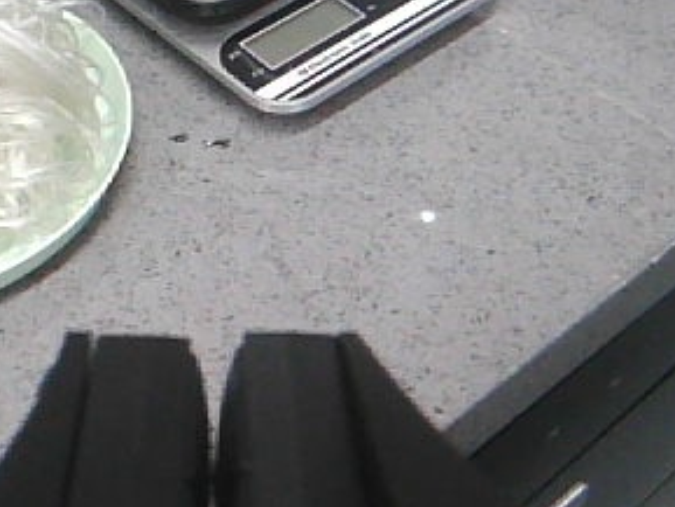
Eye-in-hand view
Is the point at (169, 94) nearer to the camera than the point at (519, 346), or the other way round?
Answer: point at (519, 346)
Determine whether the point at (78, 43) is located at a distance greater than 70 cm from the camera. True or false?
Answer: False.
Which is farther out, the point at (314, 438) or the point at (454, 267)?
Answer: point at (454, 267)
Where along the depth axis is the point at (669, 17), counting from the camera (centimeters)?
Answer: 53.2
From the viewpoint of this shot, is the point at (468, 255) under 20 cm away? True or false?
Answer: False.
